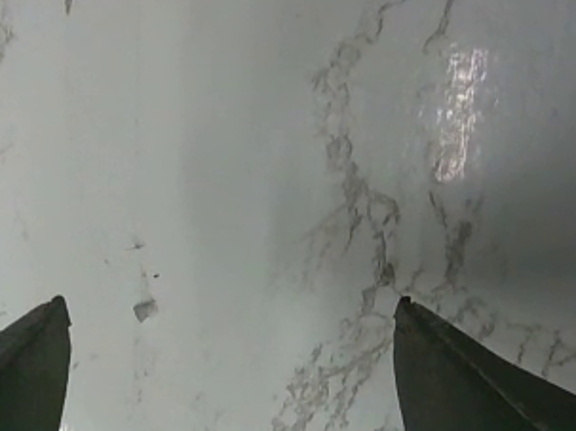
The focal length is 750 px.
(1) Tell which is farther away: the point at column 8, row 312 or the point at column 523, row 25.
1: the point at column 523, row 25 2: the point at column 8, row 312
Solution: 2: the point at column 8, row 312
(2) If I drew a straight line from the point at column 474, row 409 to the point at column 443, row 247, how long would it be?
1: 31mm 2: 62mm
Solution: 2: 62mm
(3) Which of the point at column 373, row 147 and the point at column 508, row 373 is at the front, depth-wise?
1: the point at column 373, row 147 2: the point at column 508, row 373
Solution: 2: the point at column 508, row 373
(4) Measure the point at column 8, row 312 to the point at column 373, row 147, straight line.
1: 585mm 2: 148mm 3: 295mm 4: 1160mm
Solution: 2: 148mm
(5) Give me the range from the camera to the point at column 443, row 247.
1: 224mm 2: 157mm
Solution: 2: 157mm
